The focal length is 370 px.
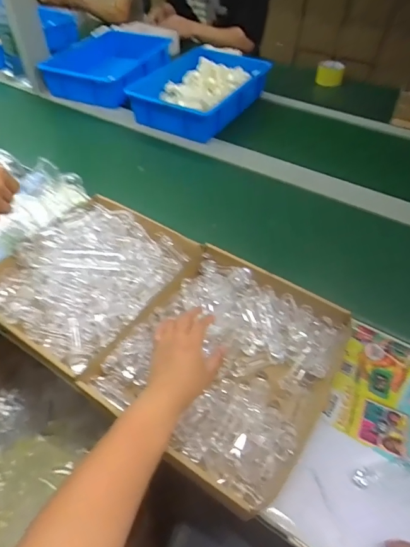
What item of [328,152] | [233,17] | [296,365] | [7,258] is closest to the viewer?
[296,365]

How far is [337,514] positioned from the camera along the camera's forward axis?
45.3 centimetres

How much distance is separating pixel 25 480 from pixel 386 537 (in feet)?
1.939

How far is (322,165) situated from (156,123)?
0.508 m

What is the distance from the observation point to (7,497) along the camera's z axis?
0.636 m

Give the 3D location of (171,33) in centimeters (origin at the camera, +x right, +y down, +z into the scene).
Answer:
(-12.9, -93.2, 142.3)

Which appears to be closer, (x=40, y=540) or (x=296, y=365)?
(x=40, y=540)

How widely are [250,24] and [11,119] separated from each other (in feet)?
3.376

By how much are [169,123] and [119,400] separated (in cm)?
80.1

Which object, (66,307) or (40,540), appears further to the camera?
(66,307)

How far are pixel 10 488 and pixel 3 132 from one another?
4.340 feet

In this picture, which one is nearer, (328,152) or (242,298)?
(242,298)

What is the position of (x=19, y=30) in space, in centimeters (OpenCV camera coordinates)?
(-54.2, -71.0, 106.9)

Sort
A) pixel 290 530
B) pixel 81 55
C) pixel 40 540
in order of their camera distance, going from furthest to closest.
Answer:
pixel 81 55 → pixel 290 530 → pixel 40 540

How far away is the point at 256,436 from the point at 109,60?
1313 millimetres

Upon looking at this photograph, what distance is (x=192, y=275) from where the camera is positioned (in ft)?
2.185

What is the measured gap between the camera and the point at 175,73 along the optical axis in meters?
1.172

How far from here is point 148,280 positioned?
0.620 m

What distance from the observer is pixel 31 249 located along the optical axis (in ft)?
2.121

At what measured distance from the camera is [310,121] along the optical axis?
110.1 cm

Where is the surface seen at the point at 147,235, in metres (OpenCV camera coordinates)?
(-0.110, -0.072, 0.699)

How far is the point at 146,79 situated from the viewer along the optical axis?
1.139 metres

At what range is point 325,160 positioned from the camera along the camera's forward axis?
3.542 feet
